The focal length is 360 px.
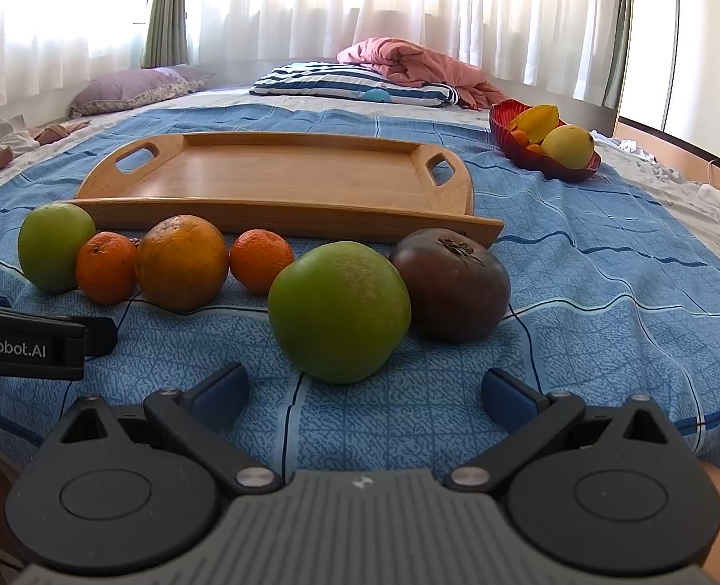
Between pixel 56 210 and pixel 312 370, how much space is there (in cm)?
19.1

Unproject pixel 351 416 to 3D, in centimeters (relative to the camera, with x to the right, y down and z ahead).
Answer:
(-0.3, 4.7, 13.6)

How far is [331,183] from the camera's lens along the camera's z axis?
1.119 ft

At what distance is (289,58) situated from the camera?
1.50 m

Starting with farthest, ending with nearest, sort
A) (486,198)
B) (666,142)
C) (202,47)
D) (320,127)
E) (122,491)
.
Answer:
(202,47) → (666,142) → (320,127) → (486,198) → (122,491)

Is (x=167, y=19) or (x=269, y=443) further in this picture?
(x=167, y=19)

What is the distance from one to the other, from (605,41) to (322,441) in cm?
214.9

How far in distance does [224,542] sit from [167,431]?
0.04 meters

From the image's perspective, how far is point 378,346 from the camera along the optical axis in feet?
0.45

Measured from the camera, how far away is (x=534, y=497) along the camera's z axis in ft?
0.16

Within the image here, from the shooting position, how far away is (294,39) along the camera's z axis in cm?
144.2

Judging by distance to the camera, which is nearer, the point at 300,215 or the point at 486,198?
the point at 300,215

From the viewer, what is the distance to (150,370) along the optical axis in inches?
5.69

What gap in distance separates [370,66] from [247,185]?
1.09m

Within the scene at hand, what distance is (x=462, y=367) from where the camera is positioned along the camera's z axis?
15.9cm

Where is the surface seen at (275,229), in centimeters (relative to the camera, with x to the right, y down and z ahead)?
(-5.9, -4.4, 25.4)

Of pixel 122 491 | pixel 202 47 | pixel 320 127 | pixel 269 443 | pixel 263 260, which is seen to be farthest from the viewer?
pixel 202 47

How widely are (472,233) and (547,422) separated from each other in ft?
0.65

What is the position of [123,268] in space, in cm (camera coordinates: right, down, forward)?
(-13.1, -1.2, 17.4)

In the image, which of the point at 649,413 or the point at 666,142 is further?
the point at 666,142

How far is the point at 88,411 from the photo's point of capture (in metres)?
0.07

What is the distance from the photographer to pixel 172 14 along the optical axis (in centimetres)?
121.2

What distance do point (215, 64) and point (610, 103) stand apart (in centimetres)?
204.2
